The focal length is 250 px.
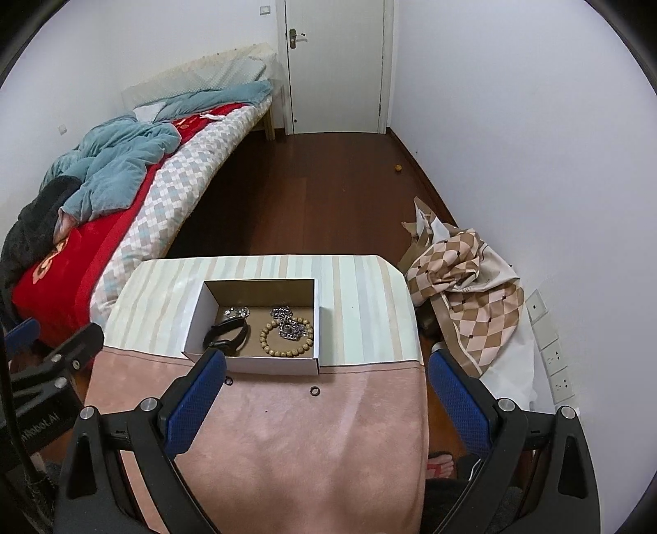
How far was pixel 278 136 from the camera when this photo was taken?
79.89 inches

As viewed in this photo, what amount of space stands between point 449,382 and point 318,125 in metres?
2.410

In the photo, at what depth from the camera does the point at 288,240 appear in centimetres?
115.4

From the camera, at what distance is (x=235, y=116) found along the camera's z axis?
3.688 feet

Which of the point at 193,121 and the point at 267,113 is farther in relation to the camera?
the point at 267,113

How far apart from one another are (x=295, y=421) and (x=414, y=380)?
17.4 centimetres

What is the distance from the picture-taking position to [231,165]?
167.7cm

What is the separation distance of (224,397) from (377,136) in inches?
92.25

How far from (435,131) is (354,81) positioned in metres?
1.053

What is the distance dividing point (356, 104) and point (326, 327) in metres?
2.188

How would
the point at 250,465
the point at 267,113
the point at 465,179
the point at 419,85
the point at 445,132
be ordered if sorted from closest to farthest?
the point at 250,465 < the point at 465,179 < the point at 445,132 < the point at 419,85 < the point at 267,113

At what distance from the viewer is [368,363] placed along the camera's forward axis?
34.6cm

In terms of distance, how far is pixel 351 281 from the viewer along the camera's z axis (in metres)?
0.433

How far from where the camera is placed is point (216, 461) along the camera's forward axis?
9.88 inches

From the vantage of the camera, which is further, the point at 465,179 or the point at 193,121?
the point at 193,121

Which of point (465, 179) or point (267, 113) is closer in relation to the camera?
point (465, 179)

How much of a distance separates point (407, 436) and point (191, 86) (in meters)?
2.506

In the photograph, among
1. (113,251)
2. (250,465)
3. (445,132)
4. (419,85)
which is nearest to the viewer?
(250,465)

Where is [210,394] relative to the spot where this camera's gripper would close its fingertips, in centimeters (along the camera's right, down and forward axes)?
(-4.8, 1.0, -4.2)

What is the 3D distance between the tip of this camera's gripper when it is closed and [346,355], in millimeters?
239

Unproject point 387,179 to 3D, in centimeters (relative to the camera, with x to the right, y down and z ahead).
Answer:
(39.0, -64.1, 151.1)

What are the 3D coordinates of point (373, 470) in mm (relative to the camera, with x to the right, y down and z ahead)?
(59, 243, 251)

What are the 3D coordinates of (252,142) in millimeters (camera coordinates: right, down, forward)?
(-660, -1214, 1957)

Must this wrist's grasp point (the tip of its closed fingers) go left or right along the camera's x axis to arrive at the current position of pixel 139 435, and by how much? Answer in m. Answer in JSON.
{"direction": "left", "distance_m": 0.056}

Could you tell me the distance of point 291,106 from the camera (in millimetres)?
1836

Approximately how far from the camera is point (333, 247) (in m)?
1.121

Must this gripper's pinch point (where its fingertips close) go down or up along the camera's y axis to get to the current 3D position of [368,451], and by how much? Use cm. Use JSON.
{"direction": "down", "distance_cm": 18.5}
